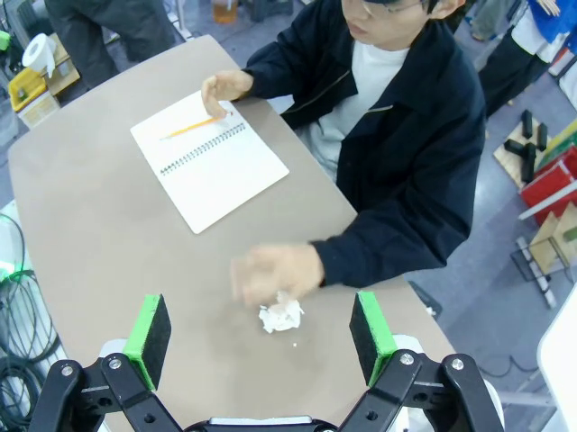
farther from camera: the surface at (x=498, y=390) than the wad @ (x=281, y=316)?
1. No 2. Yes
2
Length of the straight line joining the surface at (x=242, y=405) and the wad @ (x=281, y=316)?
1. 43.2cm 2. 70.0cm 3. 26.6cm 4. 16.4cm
4
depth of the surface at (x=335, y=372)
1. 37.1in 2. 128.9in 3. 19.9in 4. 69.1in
3
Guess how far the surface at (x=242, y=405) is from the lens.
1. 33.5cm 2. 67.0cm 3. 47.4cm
3
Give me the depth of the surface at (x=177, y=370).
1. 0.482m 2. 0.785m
1
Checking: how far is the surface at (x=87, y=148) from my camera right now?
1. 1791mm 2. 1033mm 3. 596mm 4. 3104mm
3
